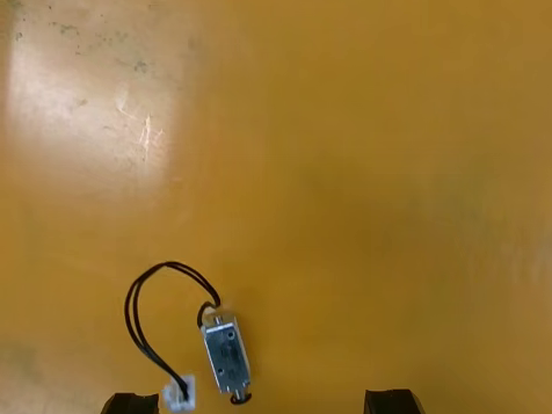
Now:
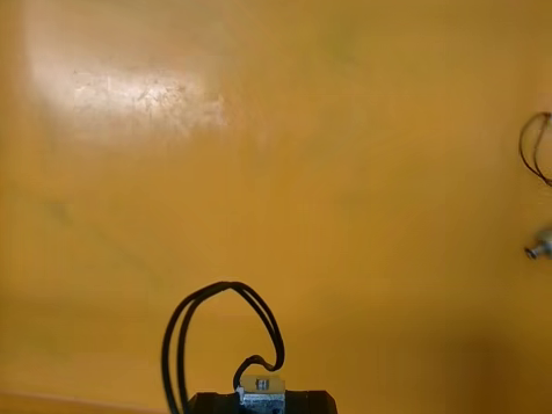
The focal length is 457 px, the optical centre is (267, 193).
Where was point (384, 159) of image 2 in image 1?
[492, 348]
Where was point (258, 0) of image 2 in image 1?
[364, 115]
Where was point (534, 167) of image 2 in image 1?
out of view
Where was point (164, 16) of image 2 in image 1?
[231, 113]
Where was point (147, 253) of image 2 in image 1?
out of view
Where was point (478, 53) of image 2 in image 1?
out of view
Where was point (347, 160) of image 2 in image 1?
[445, 344]
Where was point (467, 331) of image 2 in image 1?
out of view
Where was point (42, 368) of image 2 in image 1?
out of view
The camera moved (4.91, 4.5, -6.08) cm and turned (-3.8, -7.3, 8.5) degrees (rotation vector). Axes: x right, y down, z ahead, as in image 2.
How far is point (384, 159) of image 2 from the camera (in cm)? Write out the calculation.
Same point in image 1: (492, 348)
Lens distortion: small
Without the rotation = (492, 348) rotated by (3.8, 7.3, -8.5) degrees = (584, 284)
Parallax in x = 584 - 384 = 200 px
Pixels from centre = 584 - 267 = 317 px
Depth = (focal length * move right - pixels from centre * move ahead) / parallax = (457 * 4.91 - 317 * (-6.08)) / 200 = (2243.87 - (-1927.36)) / 200 = 4171.23 / 200 = 20.9 cm
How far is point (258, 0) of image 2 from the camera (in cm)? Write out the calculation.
Same point in image 1: (364, 115)
Lens distortion: small
Without the rotation = (364, 115) rotated by (3.8, 7.3, -8.5) degrees = (413, 61)
Parallax in x = 413 - 258 = 155 px
Pixels from centre = 413 - 267 = 146 px
Depth = (focal length * move right - pixels from centre * move ahead) / parallax = (457 * 4.91 - 146 * (-6.08)) / 155 = (2243.87 - (-887.68)) / 155 = 3131.55 / 155 = 20.2 cm
